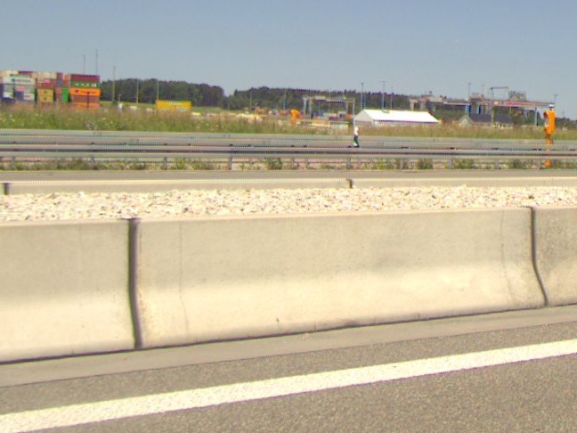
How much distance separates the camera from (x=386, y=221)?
272 inches

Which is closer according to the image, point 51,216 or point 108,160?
point 51,216

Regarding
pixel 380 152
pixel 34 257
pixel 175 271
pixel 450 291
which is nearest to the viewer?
pixel 34 257

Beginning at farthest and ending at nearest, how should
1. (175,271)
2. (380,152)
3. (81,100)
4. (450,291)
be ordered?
(81,100) > (380,152) > (450,291) > (175,271)

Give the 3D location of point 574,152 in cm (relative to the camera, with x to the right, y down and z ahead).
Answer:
(1209, -253, 3601)

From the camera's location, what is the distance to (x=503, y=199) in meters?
8.25

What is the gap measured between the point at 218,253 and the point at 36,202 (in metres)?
1.54

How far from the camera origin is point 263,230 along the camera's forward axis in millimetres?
6444

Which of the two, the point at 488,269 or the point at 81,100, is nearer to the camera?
the point at 488,269

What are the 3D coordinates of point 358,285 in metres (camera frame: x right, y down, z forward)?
(0.54, 0.50, 6.73)

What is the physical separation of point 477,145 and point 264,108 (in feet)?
55.0

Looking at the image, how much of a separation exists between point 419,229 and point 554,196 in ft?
7.28

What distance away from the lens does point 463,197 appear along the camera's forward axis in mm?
8192

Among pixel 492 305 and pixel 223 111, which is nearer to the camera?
pixel 492 305

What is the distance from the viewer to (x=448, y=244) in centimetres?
720

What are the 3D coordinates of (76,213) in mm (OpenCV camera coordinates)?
(-1380, -28, 5950)

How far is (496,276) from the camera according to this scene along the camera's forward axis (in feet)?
24.1

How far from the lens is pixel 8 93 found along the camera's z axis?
39.5 meters

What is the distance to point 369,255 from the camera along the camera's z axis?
270 inches

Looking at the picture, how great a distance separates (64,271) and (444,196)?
3811 mm

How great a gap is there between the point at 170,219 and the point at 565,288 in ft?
11.7

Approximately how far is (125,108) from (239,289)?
35.8 m

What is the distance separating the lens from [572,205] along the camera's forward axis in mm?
7758
